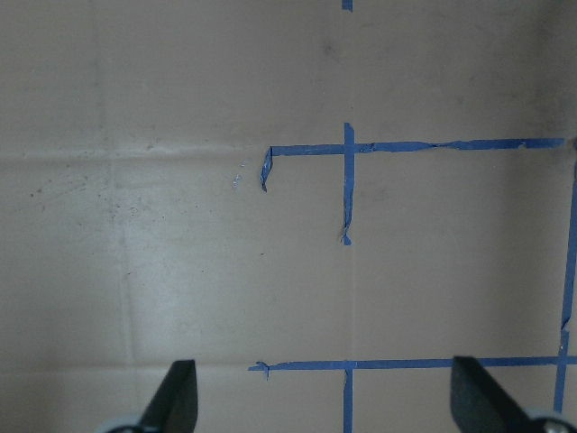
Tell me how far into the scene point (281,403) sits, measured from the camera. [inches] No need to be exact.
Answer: About 19 in from the camera.
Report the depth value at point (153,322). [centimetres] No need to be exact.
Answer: Depth: 47 cm.
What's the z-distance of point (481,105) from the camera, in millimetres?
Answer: That's 426 mm.
